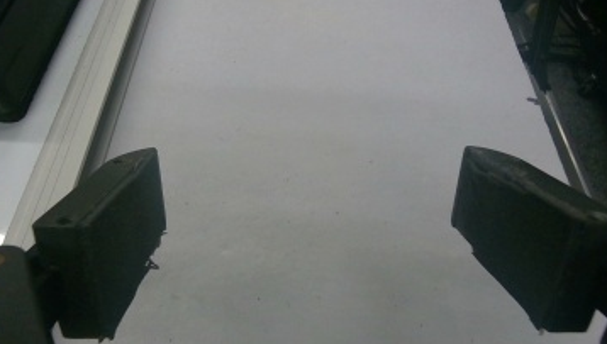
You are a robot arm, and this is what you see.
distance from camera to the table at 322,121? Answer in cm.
15.6 cm
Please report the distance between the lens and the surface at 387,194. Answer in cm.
14.1 cm
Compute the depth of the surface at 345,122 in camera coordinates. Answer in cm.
15.7 cm
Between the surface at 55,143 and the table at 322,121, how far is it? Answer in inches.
4.1 in
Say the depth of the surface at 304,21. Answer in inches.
7.3 in
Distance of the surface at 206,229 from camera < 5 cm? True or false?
false
